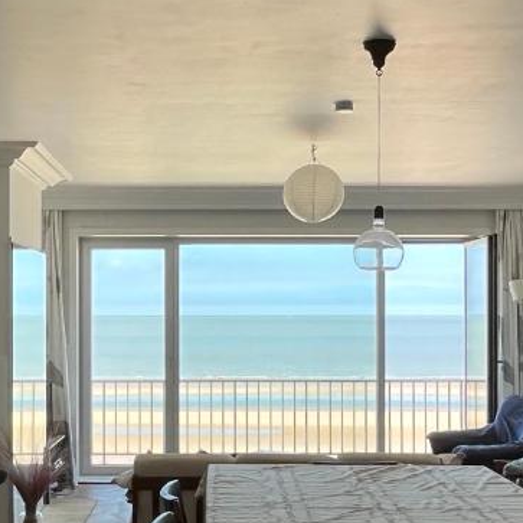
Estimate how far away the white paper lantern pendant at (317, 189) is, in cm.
478.1
